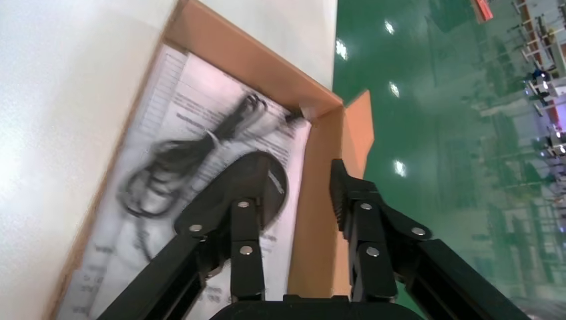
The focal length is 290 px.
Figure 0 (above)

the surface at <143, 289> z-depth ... 7.9 centimetres
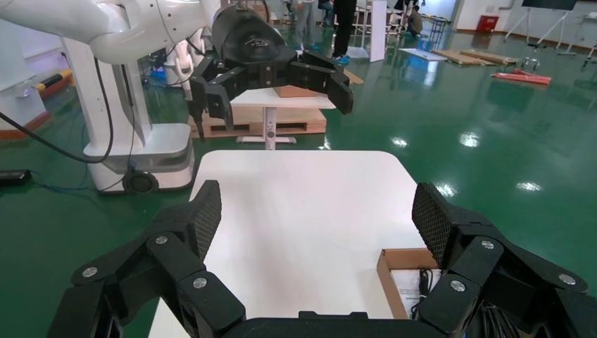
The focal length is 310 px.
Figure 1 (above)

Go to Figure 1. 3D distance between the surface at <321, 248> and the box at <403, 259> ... 15.6 centimetres
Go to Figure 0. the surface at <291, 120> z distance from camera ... 29.7 centimetres
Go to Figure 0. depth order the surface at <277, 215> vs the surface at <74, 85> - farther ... the surface at <277, 215>
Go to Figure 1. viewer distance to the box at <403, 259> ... 55.4 centimetres
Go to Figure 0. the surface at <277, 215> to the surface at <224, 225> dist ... 15.1 centimetres
